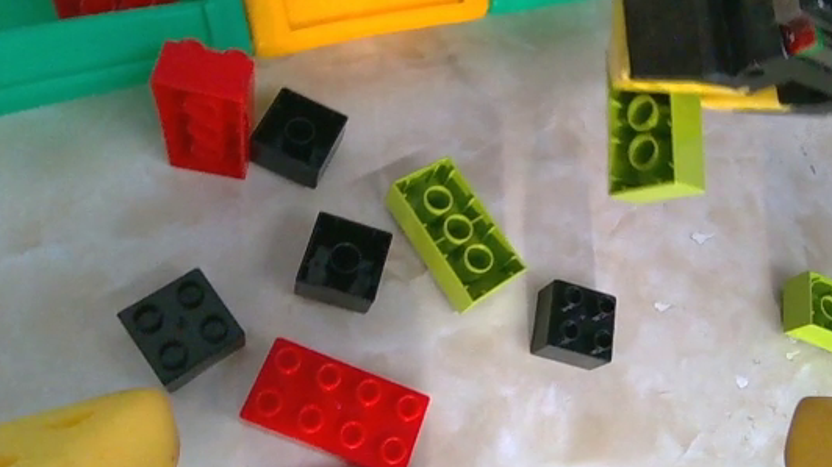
Please report the left/right offset of the red lego at pixel (324, 403) from the gripper. Answer in a sentence.
=> The TCP must translate sideways to align with the red lego at pixel (324, 403), by 0.058 m to the left.
my fingertips and the green open-top plastic bin at pixel (43, 60), less than 0.5 m apart? Answer yes or no.
=> Yes.
In the direction the fingers point, how far is the red lego at pixel (324, 403) ahead of the jaws? Answer in a sentence.
=> The fingertips would come level with the red lego at pixel (324, 403) after a forward move of 0.101 m.
Sideways, where's the orange-yellow plastic bin at pixel (355, 5) compared to the fingertips? Answer in a sentence.
=> The left/right gap between the gripper fingers and the orange-yellow plastic bin at pixel (355, 5) measures 0.058 m to the left.
Estimate depth: the long lime brick at pixel (471, 260). Answer in a sentence.
=> The camera sees the long lime brick at pixel (471, 260) at a depth of 0.275 m.
Does the robot need to move its hand up or down, as its camera sees things, to point at the orange-yellow plastic bin at pixel (355, 5)? Answer in a sentence.
=> For the fingers to point right at the orange-yellow plastic bin at pixel (355, 5), the wrist-cam view says move up.
what is distance of the orange-yellow plastic bin at pixel (355, 5) to the camera
Answer in a sentence.
=> From the look of it, the orange-yellow plastic bin at pixel (355, 5) is 0.282 m from the camera.
What's the horizontal offset of the long lime brick at pixel (471, 260) from the tool tip in this view? Answer in a sentence.
=> The left/right gap between the gripper fingers and the long lime brick at pixel (471, 260) measures 0.004 m to the left.
